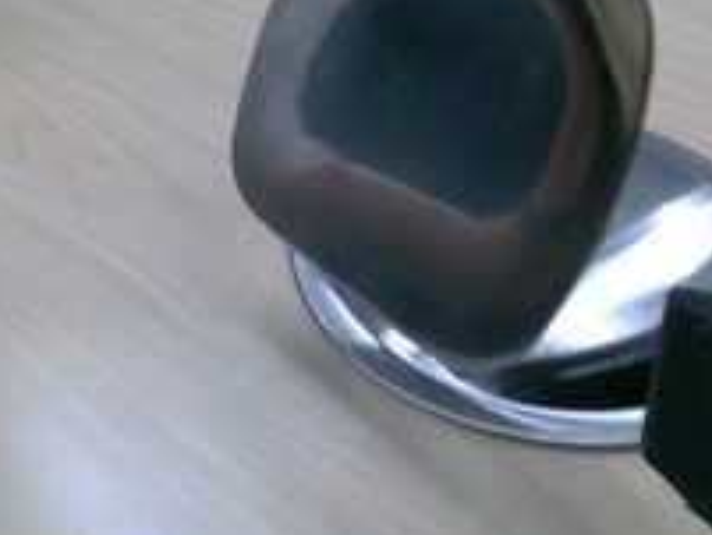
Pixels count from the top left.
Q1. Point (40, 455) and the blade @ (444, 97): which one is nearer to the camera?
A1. the blade @ (444, 97)

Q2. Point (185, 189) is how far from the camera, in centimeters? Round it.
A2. 27 cm

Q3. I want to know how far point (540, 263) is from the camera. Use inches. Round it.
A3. 6 in

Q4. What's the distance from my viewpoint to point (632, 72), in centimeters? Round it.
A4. 14 cm

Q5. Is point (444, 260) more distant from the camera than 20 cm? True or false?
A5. false

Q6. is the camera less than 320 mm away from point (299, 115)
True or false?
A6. true

